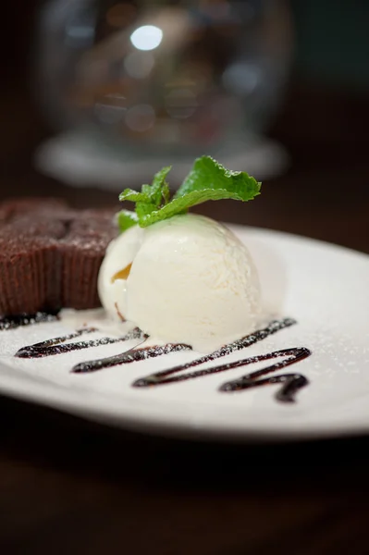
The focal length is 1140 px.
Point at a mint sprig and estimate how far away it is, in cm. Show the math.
Position in the image: (187, 193)
Endpoints: (118, 215), (253, 178)
Size in the image = √((253 - 118)² + (215 - 178)²) = 140 px
Physical size ≈ 5.0 cm
Depth = focal length × physical size / size in the image = 1140 × 5.0 / 140 = 40.7 cm
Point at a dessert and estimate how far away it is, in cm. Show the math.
Position in the image: (183, 265)
Endpoints: (179, 342), (198, 159)
Size in the image = √((198 - 179)² + (342 - 159)²) = 184 px
Physical size ≈ 6.5 cm
Depth = focal length × physical size / size in the image = 1140 × 6.5 / 184 = 40.3 cm
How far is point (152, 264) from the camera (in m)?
0.401
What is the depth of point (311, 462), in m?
0.337
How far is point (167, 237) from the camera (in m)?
0.402
